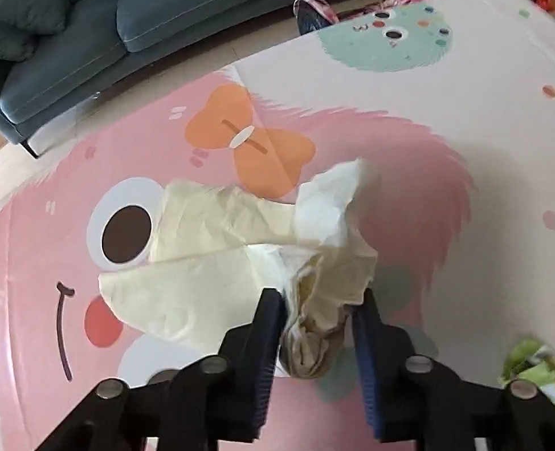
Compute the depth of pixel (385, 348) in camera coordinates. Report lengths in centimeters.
In this image, the depth of pixel (385, 348) is roughly 8.9 cm.

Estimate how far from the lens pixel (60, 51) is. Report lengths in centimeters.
Pixel (60, 51) is at a depth of 102.2 cm.

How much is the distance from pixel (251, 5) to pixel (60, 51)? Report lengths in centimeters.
Taking depth into account, pixel (251, 5) and pixel (60, 51) are 75.9 cm apart.

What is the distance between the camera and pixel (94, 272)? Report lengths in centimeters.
Judging by eye, pixel (94, 272) is 21.4 cm from the camera.

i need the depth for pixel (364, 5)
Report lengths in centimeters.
The camera is separated from pixel (364, 5) by 129.9 cm.

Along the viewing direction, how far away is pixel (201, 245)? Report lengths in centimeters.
Seen from the camera, pixel (201, 245) lies at a depth of 15.9 cm.

